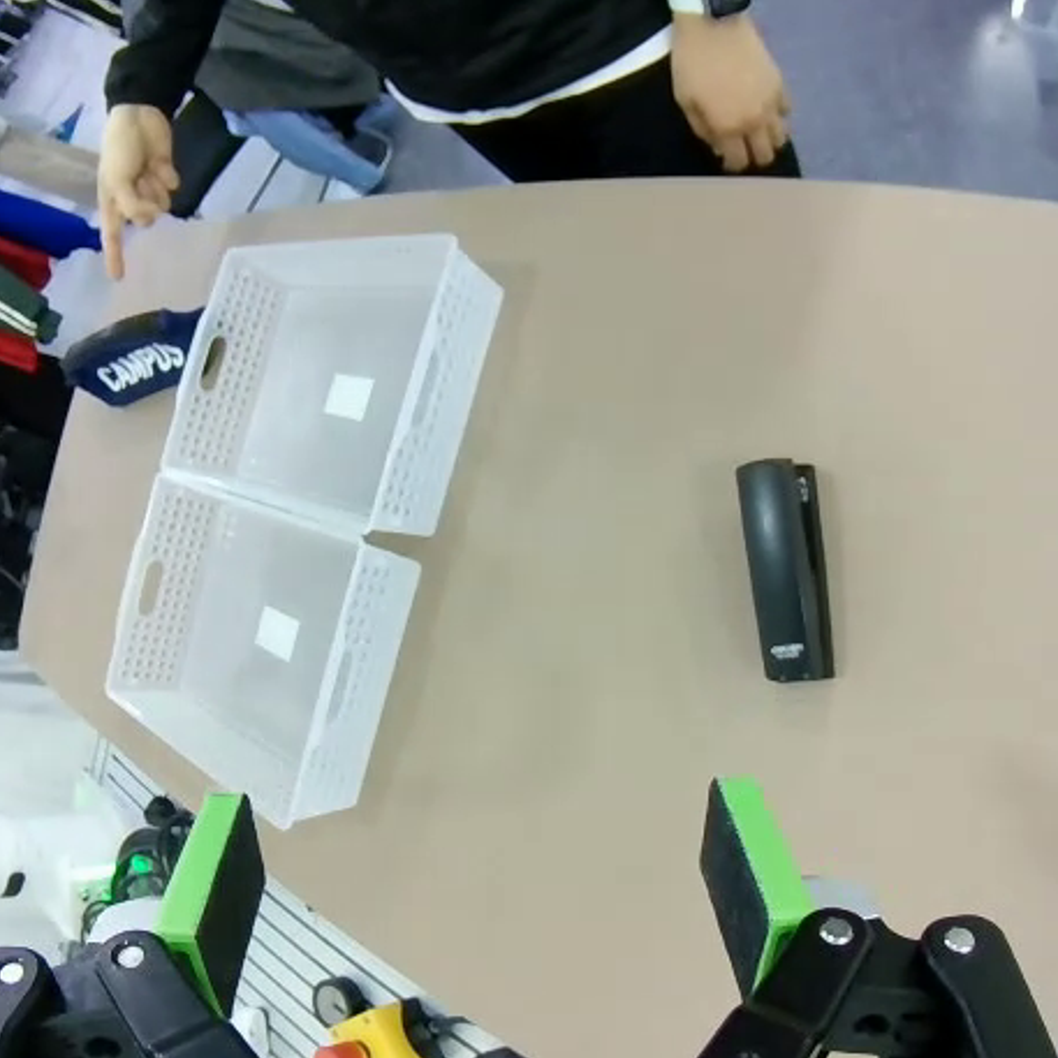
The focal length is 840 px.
[request] Is a right pan the correct fix for the black stapler being off-centre?
[reply] Yes
[request] Which way, left or right, should the robot turn its wrist to bring the black stapler to the middle of the picture?
[reply] Right
